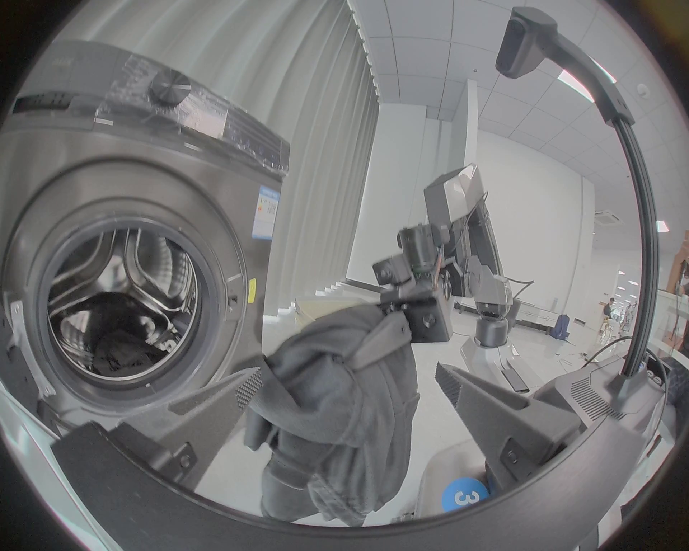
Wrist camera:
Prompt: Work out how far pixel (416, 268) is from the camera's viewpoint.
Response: Approx. 234mm

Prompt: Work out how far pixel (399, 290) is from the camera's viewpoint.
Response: Approx. 185mm

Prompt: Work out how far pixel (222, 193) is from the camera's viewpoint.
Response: Approx. 265mm

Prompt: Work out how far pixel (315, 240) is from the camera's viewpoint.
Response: Approx. 1545mm

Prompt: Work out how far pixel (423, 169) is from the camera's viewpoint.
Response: Approx. 2269mm

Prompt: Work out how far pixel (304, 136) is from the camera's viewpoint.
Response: Approx. 990mm

